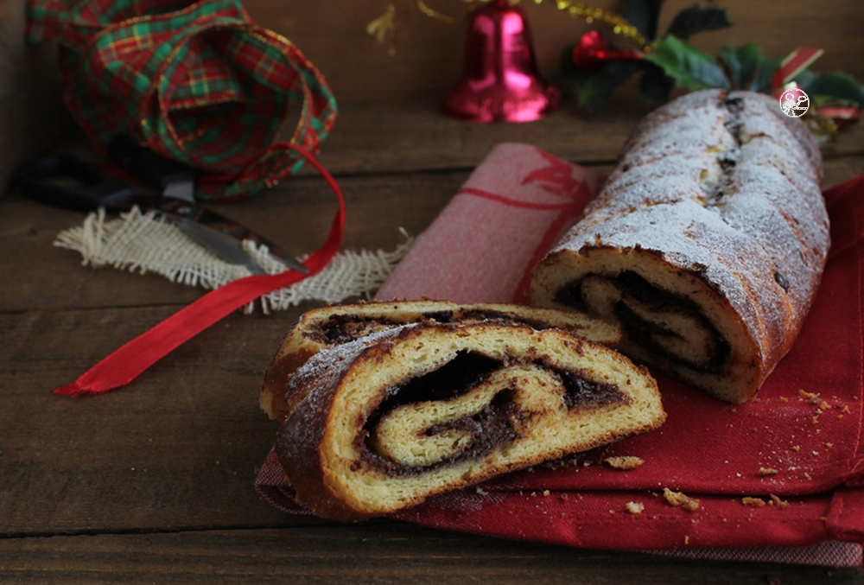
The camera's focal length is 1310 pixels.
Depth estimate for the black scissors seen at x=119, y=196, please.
659 mm
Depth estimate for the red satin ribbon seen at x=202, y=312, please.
564 mm
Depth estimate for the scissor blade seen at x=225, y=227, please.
627 mm
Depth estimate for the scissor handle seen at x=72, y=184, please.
696 mm
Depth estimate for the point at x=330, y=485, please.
434 mm
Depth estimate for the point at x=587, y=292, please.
523 mm
